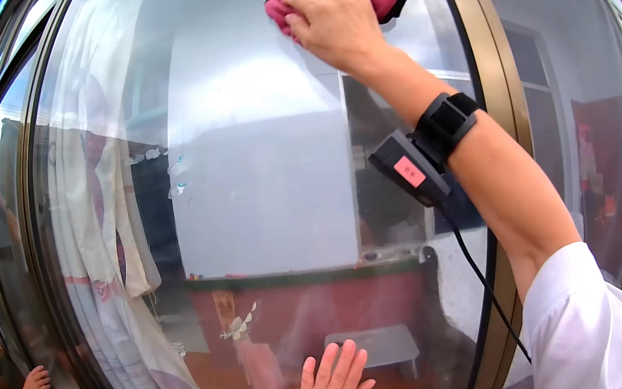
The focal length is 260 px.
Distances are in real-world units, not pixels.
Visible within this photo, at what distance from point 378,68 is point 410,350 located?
154.6 cm

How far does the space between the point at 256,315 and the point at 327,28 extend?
1.029 feet

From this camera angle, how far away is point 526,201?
0.135m

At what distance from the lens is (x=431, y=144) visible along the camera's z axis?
0.610ft

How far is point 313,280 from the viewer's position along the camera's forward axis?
54.91 inches

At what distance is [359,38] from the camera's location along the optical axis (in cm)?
19.6

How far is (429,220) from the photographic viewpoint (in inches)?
62.78

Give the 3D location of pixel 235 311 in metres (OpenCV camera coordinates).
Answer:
(-0.545, 0.804, 1.607)

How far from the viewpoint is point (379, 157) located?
0.629 ft

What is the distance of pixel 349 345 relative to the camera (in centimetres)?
26.3

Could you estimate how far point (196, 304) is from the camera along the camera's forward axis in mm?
1922

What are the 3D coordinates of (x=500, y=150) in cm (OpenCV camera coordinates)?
(13.6, -3.5, 14.7)

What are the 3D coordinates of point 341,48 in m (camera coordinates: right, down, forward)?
(0.024, -0.130, 0.199)

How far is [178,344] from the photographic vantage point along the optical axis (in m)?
0.286

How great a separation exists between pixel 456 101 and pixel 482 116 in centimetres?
2.5
